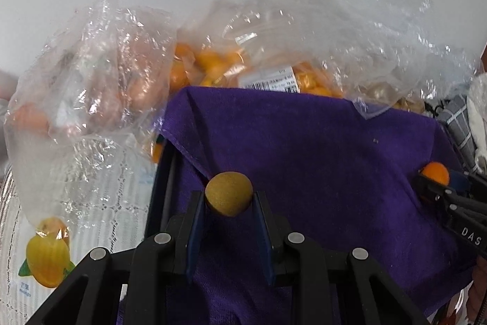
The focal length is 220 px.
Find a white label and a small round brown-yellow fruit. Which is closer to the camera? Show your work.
White label: at (272, 80), depth ≈ 19.9 cm
Small round brown-yellow fruit: at (229, 194), depth ≈ 11.0 cm
Depths: 11.0 < 19.9
Closer to the camera: small round brown-yellow fruit
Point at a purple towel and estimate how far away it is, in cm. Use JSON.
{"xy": [319, 162], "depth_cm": 17.8}
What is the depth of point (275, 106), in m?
0.186
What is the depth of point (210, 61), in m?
0.195
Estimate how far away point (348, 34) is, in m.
0.198
